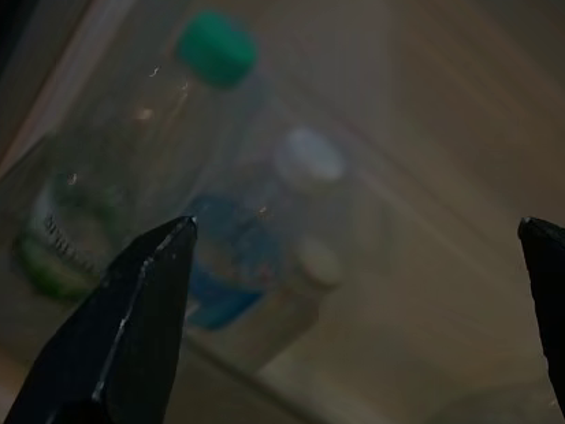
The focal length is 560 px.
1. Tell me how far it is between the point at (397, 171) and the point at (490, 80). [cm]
The distance separating the point at (397, 171) and the point at (490, 80) is roughly 8.9 cm.
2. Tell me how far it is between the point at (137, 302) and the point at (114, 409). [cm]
The distance separating the point at (137, 302) and the point at (114, 409) is roughly 1.5 cm.
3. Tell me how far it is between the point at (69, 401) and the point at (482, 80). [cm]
The distance separating the point at (69, 401) and the point at (482, 80) is roughly 34.4 cm.
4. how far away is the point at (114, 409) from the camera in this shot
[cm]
In camera coordinates, the point at (114, 409) has a depth of 7.2 cm.
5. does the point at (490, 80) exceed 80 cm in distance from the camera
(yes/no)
No
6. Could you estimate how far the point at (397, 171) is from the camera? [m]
The distance between the lens and the point at (397, 171) is 0.394 m.
